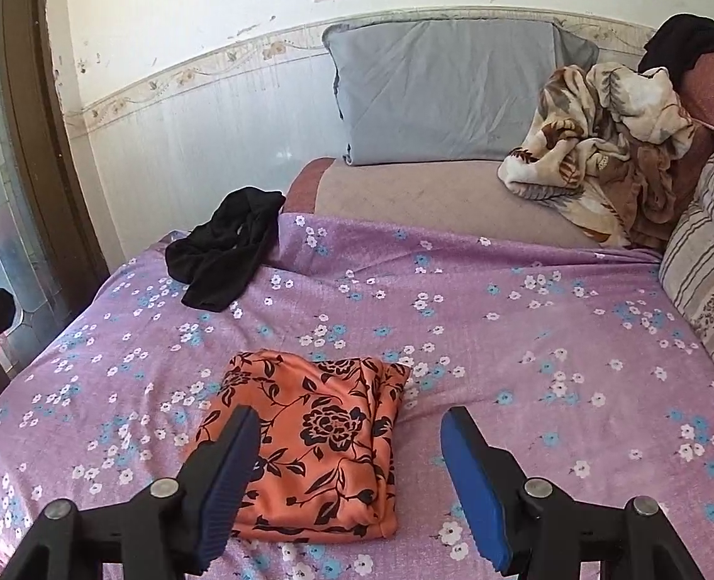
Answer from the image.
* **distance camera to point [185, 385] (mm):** 553
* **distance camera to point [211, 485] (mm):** 76
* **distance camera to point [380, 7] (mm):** 810
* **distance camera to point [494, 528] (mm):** 69
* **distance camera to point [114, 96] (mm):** 1015
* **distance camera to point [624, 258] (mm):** 662
